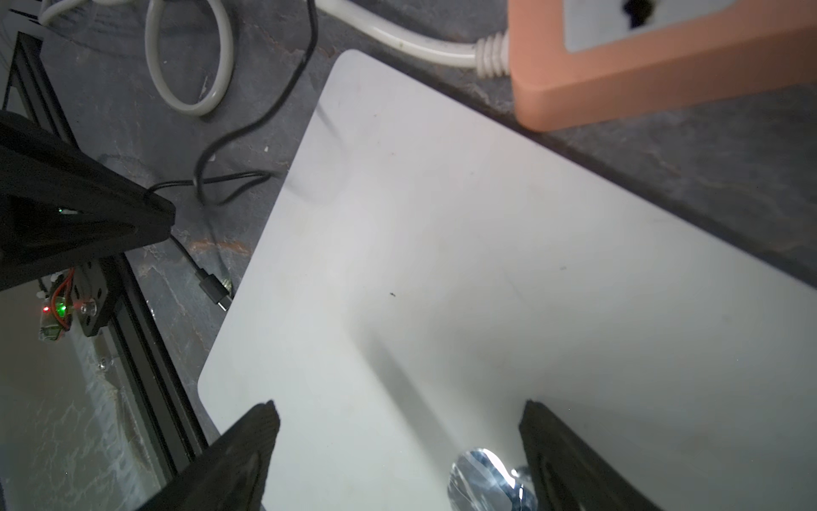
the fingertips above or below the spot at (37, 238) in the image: below
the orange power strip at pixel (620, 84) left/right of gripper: right
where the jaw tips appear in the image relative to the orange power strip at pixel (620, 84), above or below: below
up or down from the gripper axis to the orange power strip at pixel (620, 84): up
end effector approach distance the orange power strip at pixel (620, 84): 2.8 centimetres
